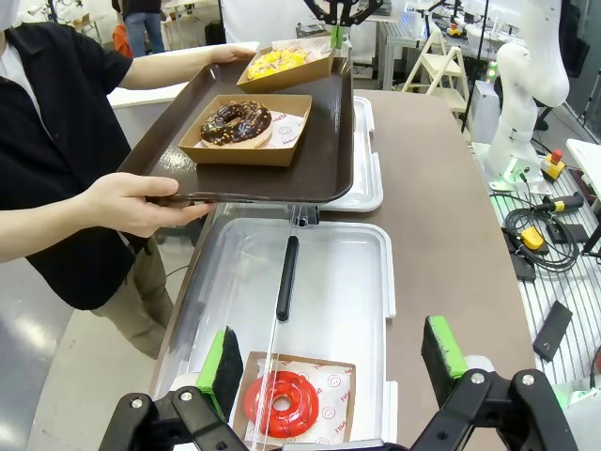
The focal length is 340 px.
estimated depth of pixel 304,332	19.2 inches
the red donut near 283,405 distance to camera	15.7 inches
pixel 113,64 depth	22.1 inches
